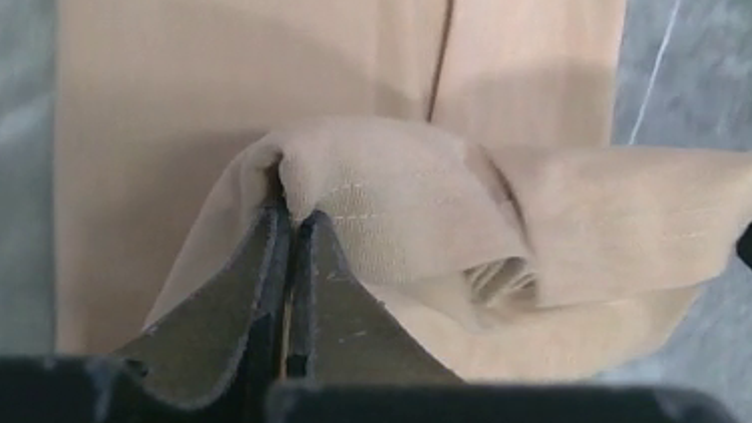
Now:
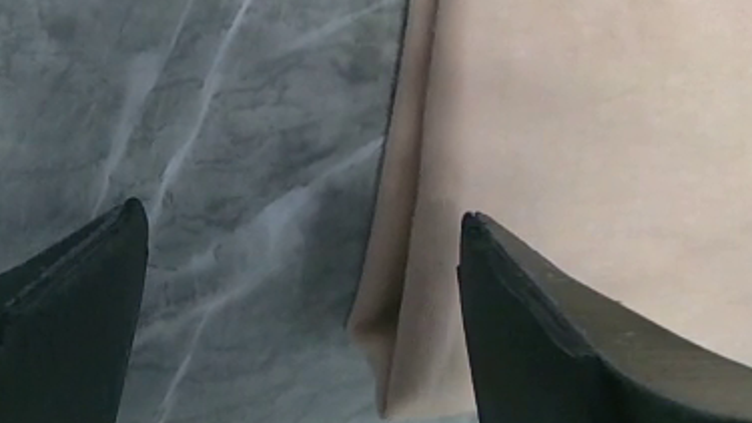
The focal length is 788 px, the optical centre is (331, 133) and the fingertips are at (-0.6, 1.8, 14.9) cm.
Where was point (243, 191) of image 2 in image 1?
out of view
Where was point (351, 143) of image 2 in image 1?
[12, 103]
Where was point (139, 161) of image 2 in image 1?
out of view
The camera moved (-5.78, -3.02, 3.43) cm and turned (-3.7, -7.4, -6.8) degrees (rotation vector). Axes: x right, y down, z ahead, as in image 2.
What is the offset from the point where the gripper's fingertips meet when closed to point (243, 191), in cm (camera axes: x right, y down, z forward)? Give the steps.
In image 1: out of view, so can't triangulate
Depth ≈ 16.3 cm
Right of the camera = (x - centre x) · depth / focal length = (243 - 331) · 16.3 / 788 = -1.8 cm
Down from the camera = (y - centre y) · depth / focal length = (191 - 133) · 16.3 / 788 = 1.2 cm
From the fingertips = (right, down, depth) - fingertips = (-1.8, 1.2, 16.3) - (-0.6, 1.8, 14.9) = (-1.2, -0.6, 1.4) cm
Is that point where the fingertips would close? maybe
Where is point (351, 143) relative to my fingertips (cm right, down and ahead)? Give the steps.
In image 1: (12, 103)
Lens distortion: small
Corrected for the turn = (12, 103) rotated by (3.7, 7.4, 6.8) degrees = (132, 24)
Disparity in x = 132 - 351 = -219 px
Pixels from centre = 132 - 331 = -199 px
Depth = (focal length · move right - pixels from centre · move ahead) / disparity = (788 · (-5.78) - (-199) · 3.43) / (-219) = (-4554.64 - (-682.57)) / (-219) = -3872.07 / (-219) = 17.7 cm
Right of the camera = (x - centre x) · depth / focal length = (351 - 331) · 17.7 / 788 = 0.4 cm
Down from the camera = (y - centre y) · depth / focal length = (143 - 133) · 17.7 / 788 = 0.2 cm
From the fingertips = (right, down, depth) - fingertips = (0.4, 0.2, 17.7) - (-0.6, 1.8, 14.9) = (1.0, -1.6, 2.8) cm
Is that point where the fingertips would close? no
